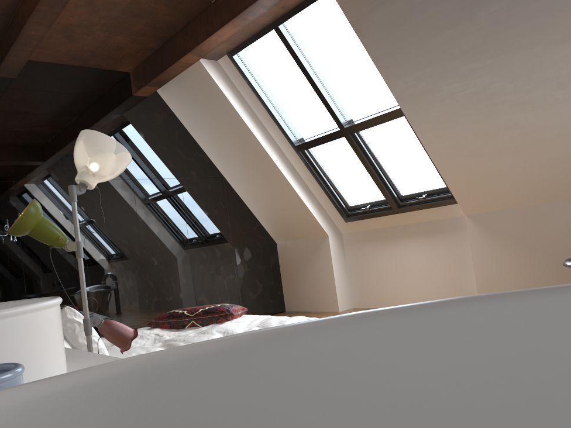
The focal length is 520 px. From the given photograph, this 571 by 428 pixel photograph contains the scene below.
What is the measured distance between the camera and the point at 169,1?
16.0 feet

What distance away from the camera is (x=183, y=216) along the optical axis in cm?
672

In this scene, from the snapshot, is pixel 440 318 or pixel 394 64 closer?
pixel 440 318

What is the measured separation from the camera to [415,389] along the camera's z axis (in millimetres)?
208

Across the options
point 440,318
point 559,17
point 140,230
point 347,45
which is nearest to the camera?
point 440,318

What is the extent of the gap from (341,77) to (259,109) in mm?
1270

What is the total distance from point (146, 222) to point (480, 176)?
12.7ft

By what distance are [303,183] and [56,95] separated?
3.09 m

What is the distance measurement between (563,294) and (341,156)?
595 centimetres

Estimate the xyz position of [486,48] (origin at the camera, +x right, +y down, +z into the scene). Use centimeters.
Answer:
(155, -128, 403)

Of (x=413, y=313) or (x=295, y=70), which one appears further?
(x=295, y=70)

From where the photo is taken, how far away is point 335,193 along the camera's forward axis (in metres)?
6.54

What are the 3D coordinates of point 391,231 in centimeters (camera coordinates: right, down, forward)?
(130, 21, 634)

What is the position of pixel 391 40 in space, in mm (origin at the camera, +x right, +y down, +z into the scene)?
(903, -1474, 4420)

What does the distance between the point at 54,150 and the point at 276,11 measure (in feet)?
9.50

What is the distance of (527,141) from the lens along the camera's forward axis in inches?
172

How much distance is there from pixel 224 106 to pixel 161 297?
2.46 meters

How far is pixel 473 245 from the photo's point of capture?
5.25 metres

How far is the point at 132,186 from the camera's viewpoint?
6.32 m

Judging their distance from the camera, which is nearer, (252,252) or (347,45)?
(347,45)

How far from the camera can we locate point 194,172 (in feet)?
22.7

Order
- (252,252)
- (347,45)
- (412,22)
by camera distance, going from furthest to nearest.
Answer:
1. (252,252)
2. (347,45)
3. (412,22)

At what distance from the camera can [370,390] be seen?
0.21m
